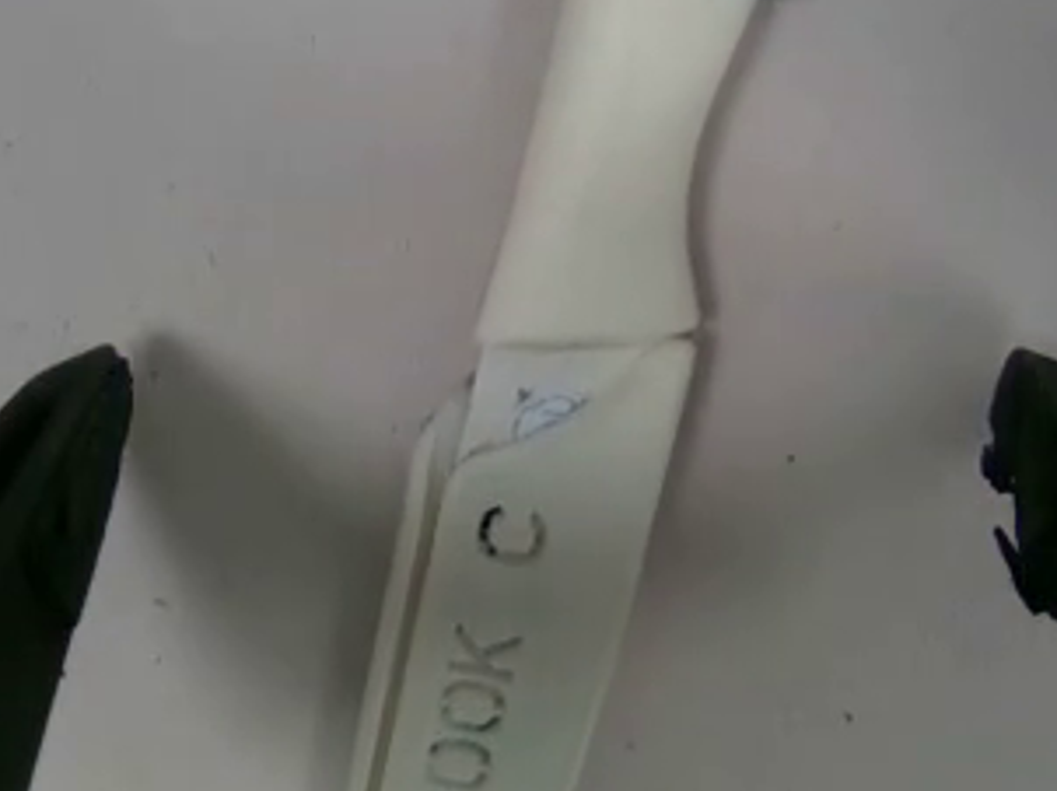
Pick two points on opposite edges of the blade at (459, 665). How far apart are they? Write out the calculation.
Actual size: about 2.6 cm
Edge pixels: (374, 644), (601, 702)
Size in pixels = sqrt((601 - 374)^2 + (702 - 644)^2) = 234 px
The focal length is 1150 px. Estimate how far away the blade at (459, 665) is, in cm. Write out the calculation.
Depth = focal length * actual size / size in pixels = 1150 * 2.6 / 234 = 12.8 cm
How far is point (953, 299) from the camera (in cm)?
12.5
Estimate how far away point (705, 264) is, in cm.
12.4
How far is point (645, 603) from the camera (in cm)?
13.2
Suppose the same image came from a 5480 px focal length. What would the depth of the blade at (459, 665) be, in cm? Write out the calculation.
Depth = focal length * actual size / size in pixels = 5480 * 2.6 / 234 = 60.9 cm
